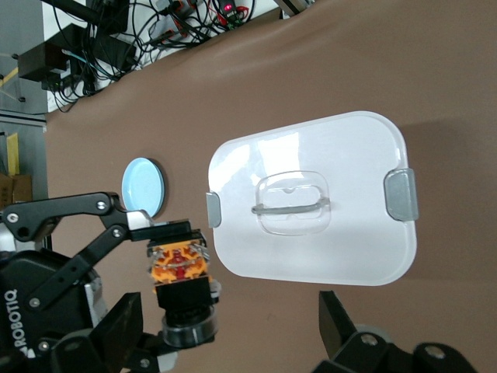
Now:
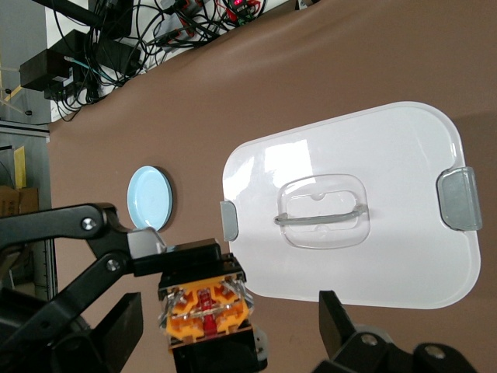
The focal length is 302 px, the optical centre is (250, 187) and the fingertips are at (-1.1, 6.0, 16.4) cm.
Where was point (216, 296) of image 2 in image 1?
[185, 254]
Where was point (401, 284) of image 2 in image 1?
[353, 265]
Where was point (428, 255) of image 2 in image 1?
[375, 241]
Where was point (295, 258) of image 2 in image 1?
[268, 243]
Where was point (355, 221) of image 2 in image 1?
[319, 211]
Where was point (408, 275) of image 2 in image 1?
[358, 258]
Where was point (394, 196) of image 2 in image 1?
[350, 191]
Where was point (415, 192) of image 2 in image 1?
[367, 188]
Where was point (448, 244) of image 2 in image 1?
[391, 232]
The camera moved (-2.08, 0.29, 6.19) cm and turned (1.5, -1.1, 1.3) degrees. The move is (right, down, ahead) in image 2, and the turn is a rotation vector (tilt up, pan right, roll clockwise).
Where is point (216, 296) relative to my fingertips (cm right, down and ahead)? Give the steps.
Match in image 1: (185, 254)
Lens distortion: small
Corrected for the turn = (185, 254) rotated by (-1.5, 1.1, -1.3) degrees = (192, 263)
Parallax in y = 263 - 296 = -33 px
Pixels from centre = 263 - 187 = 76 px
Depth = (focal length * move down - pixels from centre * move ahead) / parallax = (302 * 0.29 - 76 * 6.19) / (-33) = (87.58 - 470.44) / (-33) = -382.86 / (-33) = 11.6 cm
Right of the camera = (x - centre x) * depth / focal length = (216 - 250) * 11.6 / 302 = -1.3 cm
Down from the camera = (y - centre y) * depth / focal length = (296 - 187) * 11.6 / 302 = 4.2 cm
From the fingertips = (right, down, depth) - fingertips = (-1.3, 4.2, 11.6) - (-1.1, 6.0, 16.4) = (-0.2, -1.8, -4.8) cm
Would the fingertips close on that exact spot? no
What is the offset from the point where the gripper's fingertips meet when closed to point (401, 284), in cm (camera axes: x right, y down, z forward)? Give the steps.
Match in image 1: (353, 265)
Lens distortion: small
Corrected for the turn = (353, 265) rotated by (-1.5, 1.1, -1.3) degrees = (362, 272)
Parallax in x = 362 - 401 = -39 px
Pixels from centre = 362 - 250 = 112 px
Depth = (focal length * move right - pixels from centre * move ahead) / parallax = (302 * (-2.08) - 112 * 6.19) / (-39) = (-628.16 - 693.28) / (-39) = -1321.44 / (-39) = 33.9 cm
Right of the camera: about 17.3 cm
Down from the camera: about 11.0 cm
From the fingertips = (right, down, depth) - fingertips = (17.3, 11.0, 33.9) - (-1.1, 6.0, 16.4) = (18.4, 5.0, 17.5) cm
Would the fingertips close on that exact spot? no
